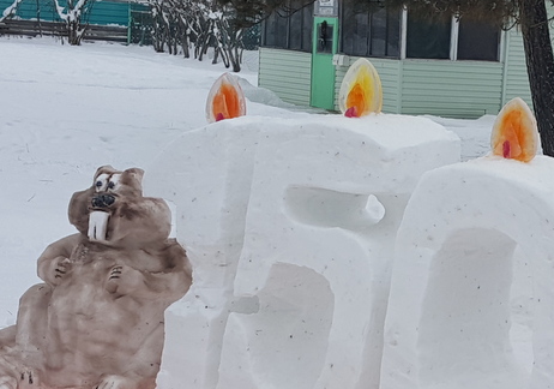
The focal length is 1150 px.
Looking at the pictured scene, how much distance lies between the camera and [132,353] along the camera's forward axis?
5167 millimetres

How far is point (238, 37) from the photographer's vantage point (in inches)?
1060

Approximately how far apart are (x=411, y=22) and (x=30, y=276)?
11.4m

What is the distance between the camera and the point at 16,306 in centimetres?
810

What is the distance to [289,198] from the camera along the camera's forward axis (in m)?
4.54

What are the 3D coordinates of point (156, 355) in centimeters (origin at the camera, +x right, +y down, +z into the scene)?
(-53, 72, 514)

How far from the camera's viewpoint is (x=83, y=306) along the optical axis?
513cm

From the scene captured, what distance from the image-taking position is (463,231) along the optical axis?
3.87 m

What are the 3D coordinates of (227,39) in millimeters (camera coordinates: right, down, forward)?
(-1170, -3674, 27455)

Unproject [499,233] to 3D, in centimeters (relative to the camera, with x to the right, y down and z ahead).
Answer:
(75, 13, 383)

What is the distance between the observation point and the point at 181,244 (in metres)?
4.95

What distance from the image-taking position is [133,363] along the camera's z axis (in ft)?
16.8

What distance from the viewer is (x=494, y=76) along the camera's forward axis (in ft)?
65.1
